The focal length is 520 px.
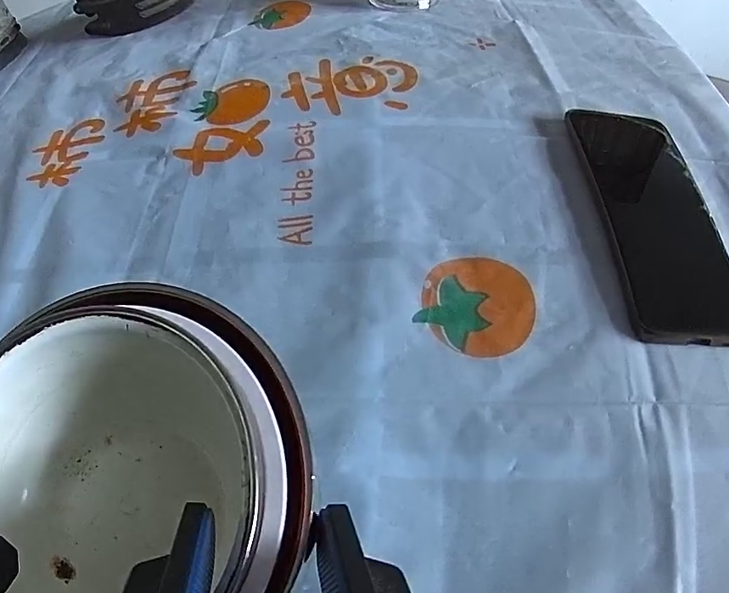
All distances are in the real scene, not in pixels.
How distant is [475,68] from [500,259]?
178 millimetres

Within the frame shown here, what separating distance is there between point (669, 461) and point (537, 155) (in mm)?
181

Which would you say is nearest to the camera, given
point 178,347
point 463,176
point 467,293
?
point 178,347

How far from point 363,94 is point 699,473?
0.948 ft

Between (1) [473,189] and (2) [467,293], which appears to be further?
(1) [473,189]

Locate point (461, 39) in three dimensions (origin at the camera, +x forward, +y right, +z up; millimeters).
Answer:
(375, 84, 204)

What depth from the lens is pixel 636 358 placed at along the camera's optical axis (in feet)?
0.699

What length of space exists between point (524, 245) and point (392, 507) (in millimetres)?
141

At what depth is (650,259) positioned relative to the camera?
0.236m

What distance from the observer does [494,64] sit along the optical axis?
0.350 meters

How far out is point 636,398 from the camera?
0.202 m

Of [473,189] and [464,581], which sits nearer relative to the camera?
[464,581]

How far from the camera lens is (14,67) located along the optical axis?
475 mm

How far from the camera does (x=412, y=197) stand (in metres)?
0.272

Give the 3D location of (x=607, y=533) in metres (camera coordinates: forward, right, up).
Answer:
(0.171, 0.098, -0.085)

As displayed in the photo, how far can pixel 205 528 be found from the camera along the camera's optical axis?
99 millimetres

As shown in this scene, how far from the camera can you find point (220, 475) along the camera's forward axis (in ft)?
0.483

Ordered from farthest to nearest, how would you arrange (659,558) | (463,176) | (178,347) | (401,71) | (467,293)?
(401,71) > (463,176) > (467,293) > (659,558) > (178,347)

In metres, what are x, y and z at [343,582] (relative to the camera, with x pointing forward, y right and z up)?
(0.087, -0.002, -0.053)

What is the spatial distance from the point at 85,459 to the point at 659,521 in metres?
0.221

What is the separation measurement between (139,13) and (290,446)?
50.0 cm

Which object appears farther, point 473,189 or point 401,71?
point 401,71

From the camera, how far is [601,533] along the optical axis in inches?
6.75
